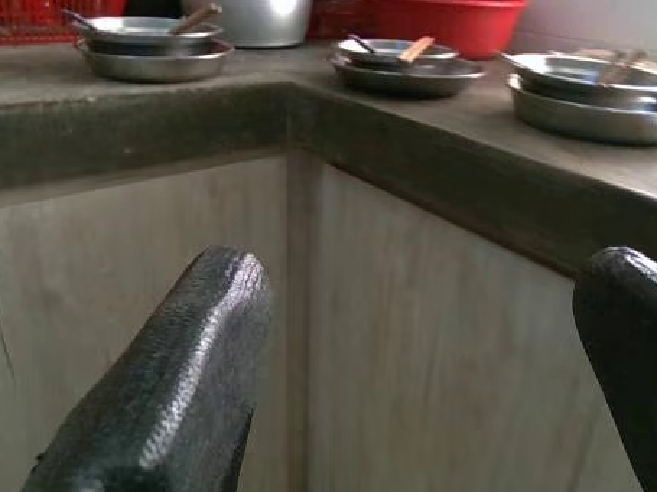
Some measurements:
The point at 198,85 — depth? (Unit: inches)
=> 25.4 in.
I need to know which is nearer the camera, the point at 306,310 or the point at 41,286.
=> The point at 41,286.
ok so the point at 233,439 and the point at 124,145, which one is further away from the camera in this shot
=> The point at 124,145.
I'd like the distance from the camera to the point at 654,283. (Unit: inches)
=> 3.2 in.
Range to the point at 494,101? (Unit: inches)
=> 24.9 in.
Checking: how far is the point at 124,145 from the point at 494,101? (Unit: inches)
=> 15.6 in.
